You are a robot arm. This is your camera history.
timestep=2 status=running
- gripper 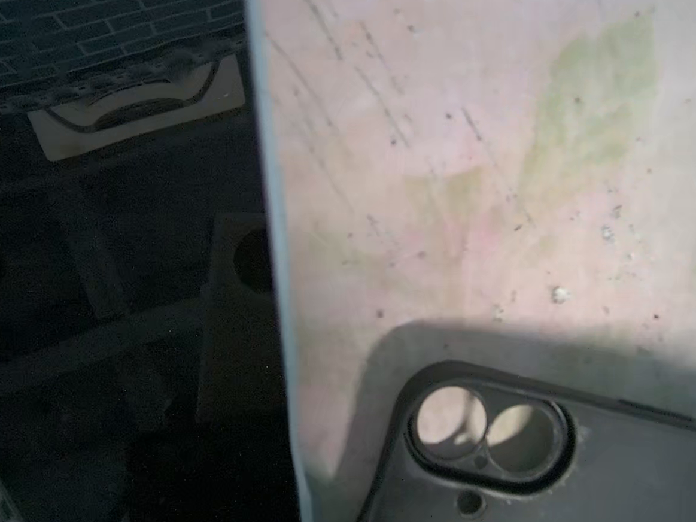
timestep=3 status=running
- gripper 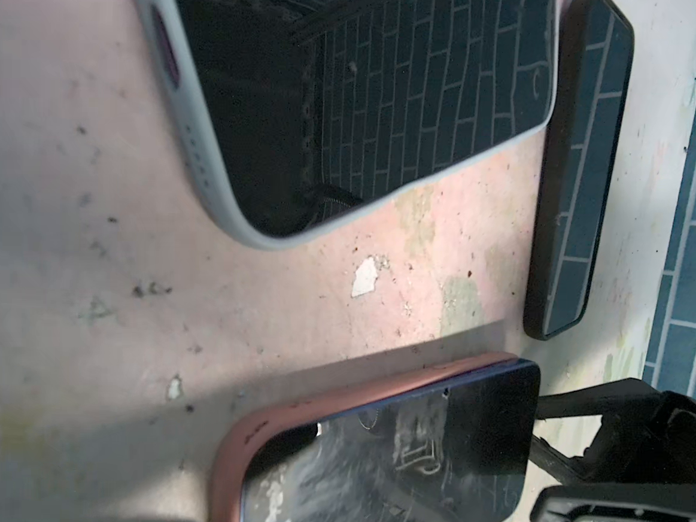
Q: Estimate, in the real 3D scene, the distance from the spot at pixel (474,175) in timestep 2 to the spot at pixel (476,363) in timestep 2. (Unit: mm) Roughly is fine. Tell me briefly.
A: Close to 42 millimetres.
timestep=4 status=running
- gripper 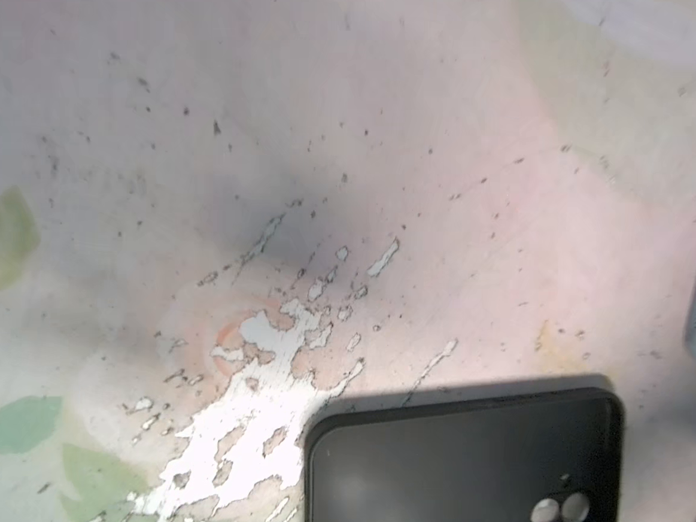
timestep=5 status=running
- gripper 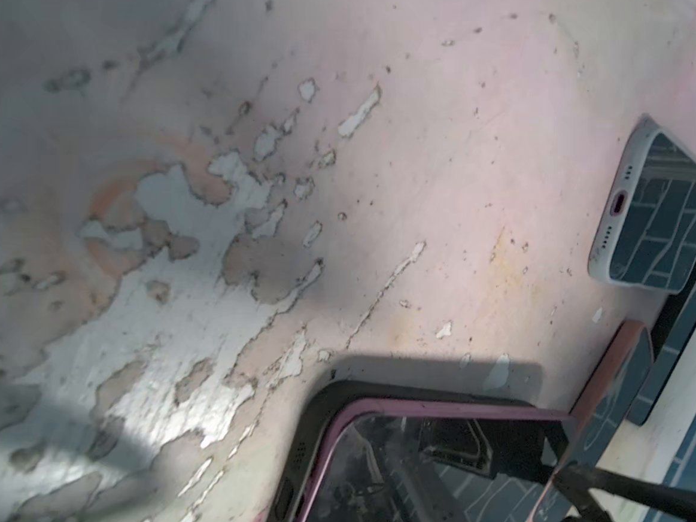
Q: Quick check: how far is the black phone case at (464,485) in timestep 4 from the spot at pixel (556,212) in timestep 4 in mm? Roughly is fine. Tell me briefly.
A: Estimated: 118 millimetres.
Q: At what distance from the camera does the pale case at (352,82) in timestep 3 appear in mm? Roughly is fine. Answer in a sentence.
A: That's 95 millimetres.
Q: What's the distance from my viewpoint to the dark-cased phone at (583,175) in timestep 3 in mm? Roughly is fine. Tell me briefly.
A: 207 millimetres from the camera.
